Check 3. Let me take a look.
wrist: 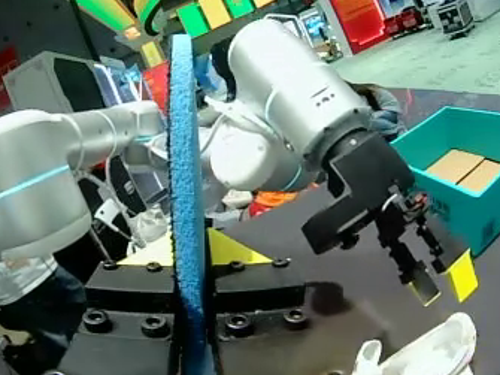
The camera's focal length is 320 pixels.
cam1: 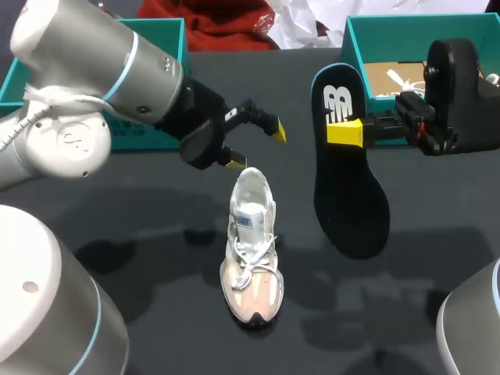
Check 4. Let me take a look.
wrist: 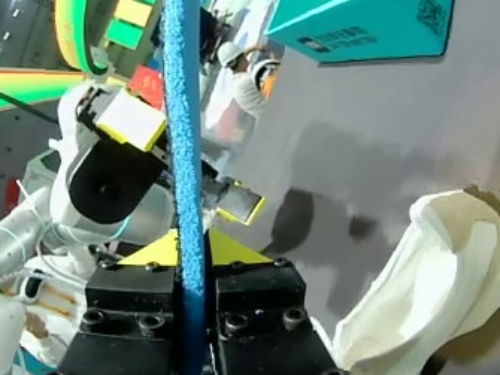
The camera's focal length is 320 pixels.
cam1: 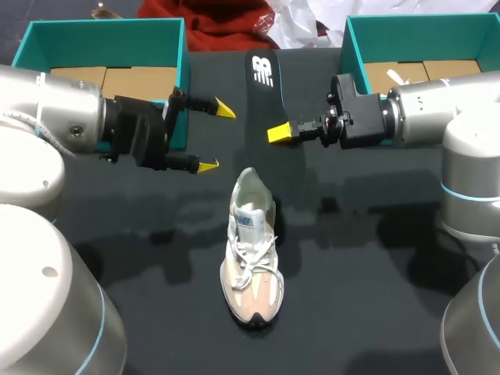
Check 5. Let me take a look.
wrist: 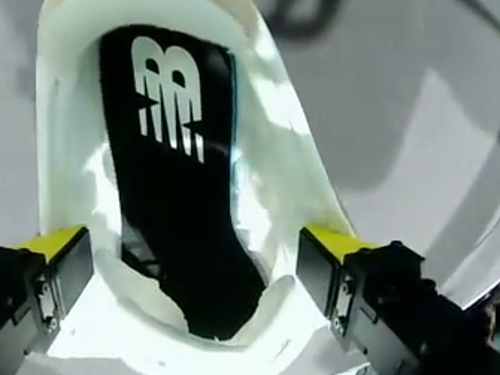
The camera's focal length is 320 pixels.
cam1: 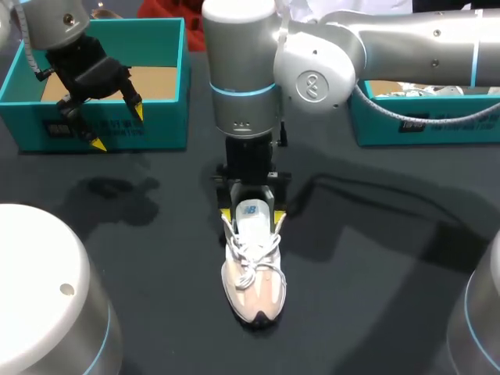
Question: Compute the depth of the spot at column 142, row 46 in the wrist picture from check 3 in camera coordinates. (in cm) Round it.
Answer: 729 centimetres.

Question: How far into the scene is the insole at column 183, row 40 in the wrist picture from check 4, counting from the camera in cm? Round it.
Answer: 7 centimetres.

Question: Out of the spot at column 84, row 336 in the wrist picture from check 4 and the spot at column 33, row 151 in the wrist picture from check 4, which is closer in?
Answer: The spot at column 84, row 336 in the wrist picture from check 4.

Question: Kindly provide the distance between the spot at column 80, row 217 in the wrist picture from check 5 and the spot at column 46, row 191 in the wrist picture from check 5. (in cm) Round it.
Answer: 2 centimetres.

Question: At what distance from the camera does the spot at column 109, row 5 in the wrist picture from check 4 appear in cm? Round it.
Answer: 629 centimetres.

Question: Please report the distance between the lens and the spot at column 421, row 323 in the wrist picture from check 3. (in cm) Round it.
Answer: 45 centimetres.

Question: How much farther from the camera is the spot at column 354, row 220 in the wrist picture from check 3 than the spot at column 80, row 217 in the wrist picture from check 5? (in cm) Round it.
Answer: 15 centimetres.

